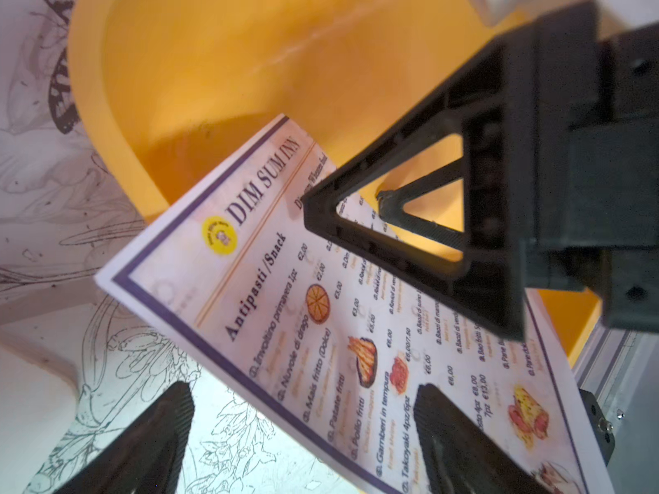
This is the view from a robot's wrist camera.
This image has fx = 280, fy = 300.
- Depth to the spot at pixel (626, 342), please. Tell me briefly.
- I'd say 13.5 inches.
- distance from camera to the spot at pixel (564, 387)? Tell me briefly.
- About 6.0 inches.
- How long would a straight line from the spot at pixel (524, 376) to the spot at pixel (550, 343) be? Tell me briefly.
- About 1.1 inches, straight-line.
